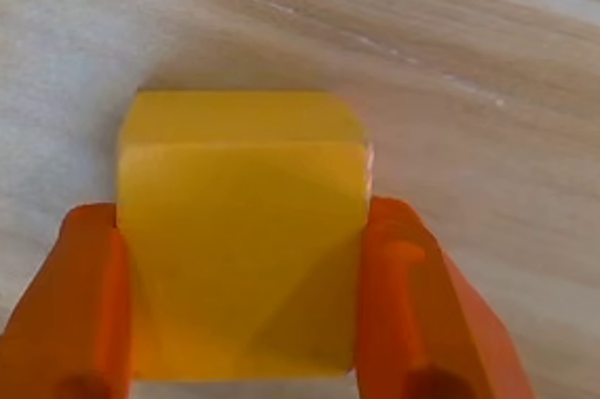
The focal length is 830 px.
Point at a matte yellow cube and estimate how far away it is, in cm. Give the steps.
Pixel: (244, 186)
Edges: (123, 235), (360, 235)
Apparent span = 360 - 123 = 237 px
Physical span: about 3.8 cm
Depth = focal length * physical span / apparent span = 830 * 3.8 / 237 = 13.3 cm
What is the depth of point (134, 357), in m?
0.139
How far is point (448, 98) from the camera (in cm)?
16.1
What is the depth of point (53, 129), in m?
0.163
